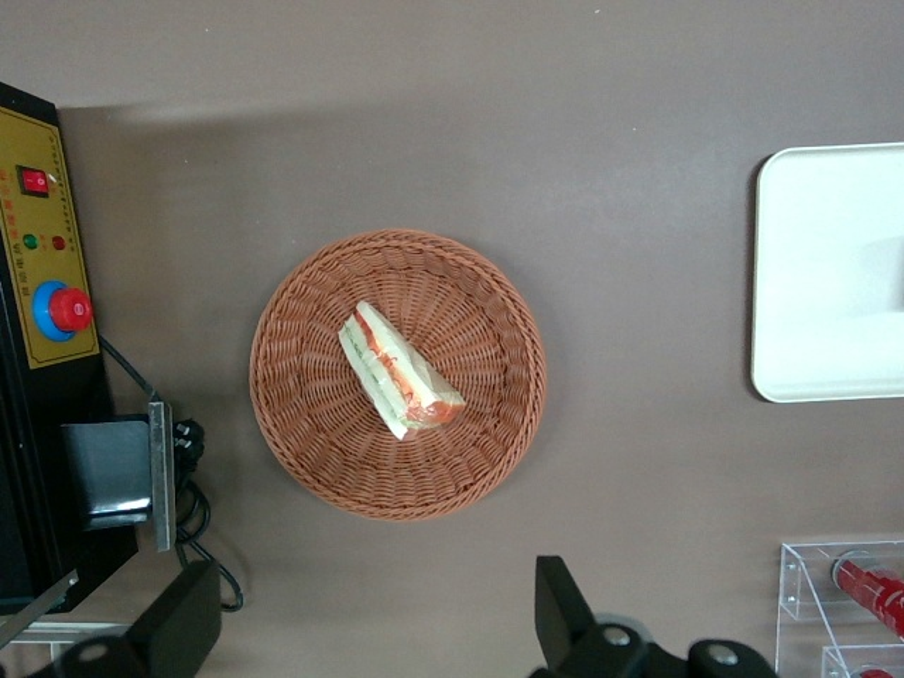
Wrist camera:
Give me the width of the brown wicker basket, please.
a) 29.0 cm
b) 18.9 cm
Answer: a
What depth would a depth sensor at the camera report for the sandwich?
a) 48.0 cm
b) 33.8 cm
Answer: a
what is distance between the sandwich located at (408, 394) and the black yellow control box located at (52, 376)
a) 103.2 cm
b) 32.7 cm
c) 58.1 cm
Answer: b
